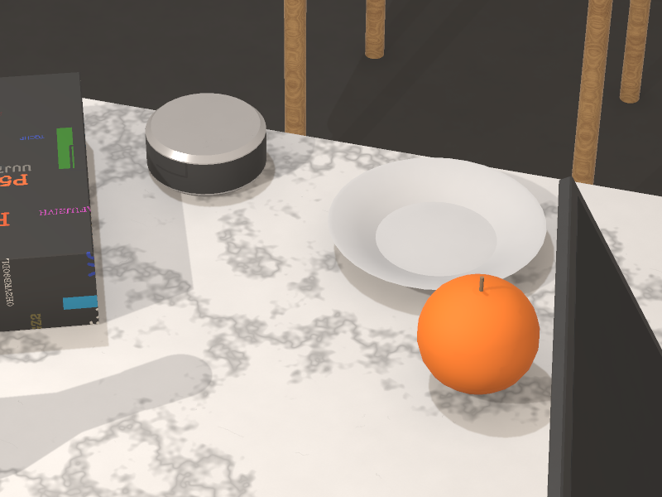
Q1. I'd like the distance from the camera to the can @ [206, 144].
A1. approx. 1.45 m

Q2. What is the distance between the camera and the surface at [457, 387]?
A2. approx. 1.28 m

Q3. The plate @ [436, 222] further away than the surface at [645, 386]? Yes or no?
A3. yes

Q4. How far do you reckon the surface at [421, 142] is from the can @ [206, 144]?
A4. approx. 1.47 m

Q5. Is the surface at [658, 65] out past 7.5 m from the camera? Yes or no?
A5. no

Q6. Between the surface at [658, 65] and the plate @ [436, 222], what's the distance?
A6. approx. 1.70 m

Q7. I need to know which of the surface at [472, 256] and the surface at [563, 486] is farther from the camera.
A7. the surface at [472, 256]

